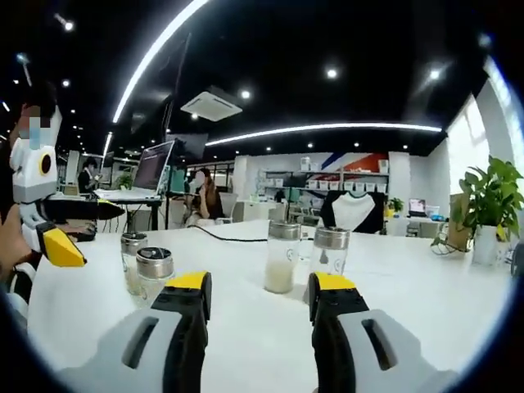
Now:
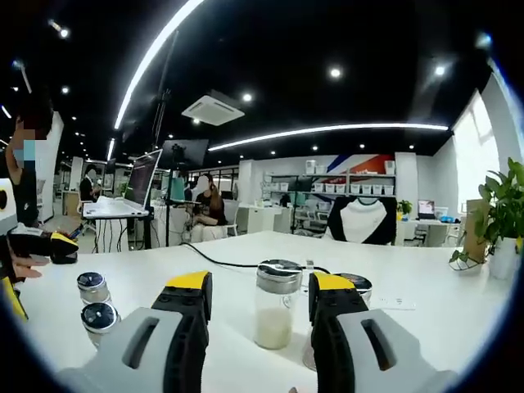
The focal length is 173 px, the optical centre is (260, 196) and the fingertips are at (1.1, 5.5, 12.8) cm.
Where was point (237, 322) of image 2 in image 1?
[246, 276]
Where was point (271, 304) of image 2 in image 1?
[278, 257]
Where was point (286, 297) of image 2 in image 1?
[289, 252]
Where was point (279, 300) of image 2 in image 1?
[284, 255]
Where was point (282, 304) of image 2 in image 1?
[287, 258]
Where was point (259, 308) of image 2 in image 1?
[268, 260]
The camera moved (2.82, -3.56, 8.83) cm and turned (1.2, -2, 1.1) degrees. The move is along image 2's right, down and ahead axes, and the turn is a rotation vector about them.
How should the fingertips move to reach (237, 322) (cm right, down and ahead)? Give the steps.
Match in image 1: (246, 276)
Lens distortion: too large to triangulate
Depth ≈ 22.4 cm
Right of the camera ≈ -3.6 cm
Down from the camera ≈ 20.3 cm
Offset = (right, down, depth) − fingertips = (-3.6, 20.3, 22.4) − (1.1, 5.5, 12.8) = (-4.7, 14.8, 9.6) cm
Between the fingers? no
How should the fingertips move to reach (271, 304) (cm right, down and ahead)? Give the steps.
Match in image 1: (278, 257)
Lens distortion: too large to triangulate
Depth ≈ 16.7 cm
Right of the camera ≈ 1.2 cm
Down from the camera ≈ 12.1 cm
Offset = (right, down, depth) − fingertips = (1.2, 12.1, 16.7) − (1.1, 5.5, 12.8) = (0.1, 6.6, 3.9) cm
Between the fingers? no
